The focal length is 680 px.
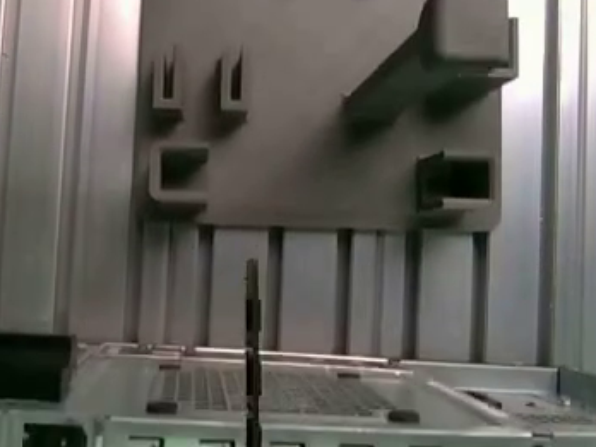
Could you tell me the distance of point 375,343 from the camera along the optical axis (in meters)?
0.40

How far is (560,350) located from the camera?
1.351 ft

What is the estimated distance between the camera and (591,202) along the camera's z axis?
42.0 cm

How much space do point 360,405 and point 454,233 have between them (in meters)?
0.17

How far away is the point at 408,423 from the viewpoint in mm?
228

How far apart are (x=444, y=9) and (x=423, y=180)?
144 millimetres

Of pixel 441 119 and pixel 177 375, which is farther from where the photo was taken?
pixel 441 119

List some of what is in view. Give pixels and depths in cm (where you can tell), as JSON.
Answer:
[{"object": "holder", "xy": [315, 64], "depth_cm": 39.2}, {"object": "stick", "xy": [250, 355]}]

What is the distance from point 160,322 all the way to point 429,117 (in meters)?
0.19

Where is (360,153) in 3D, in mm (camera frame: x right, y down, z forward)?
(34, -40, 393)

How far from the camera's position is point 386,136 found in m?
0.40

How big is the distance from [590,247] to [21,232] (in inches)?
12.92

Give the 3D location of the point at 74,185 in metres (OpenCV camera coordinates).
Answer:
(-0.126, -0.021, 0.372)

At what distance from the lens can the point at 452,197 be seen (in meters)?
0.39

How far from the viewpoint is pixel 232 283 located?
384mm

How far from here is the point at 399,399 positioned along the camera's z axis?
0.27m

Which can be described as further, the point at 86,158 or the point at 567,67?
the point at 567,67
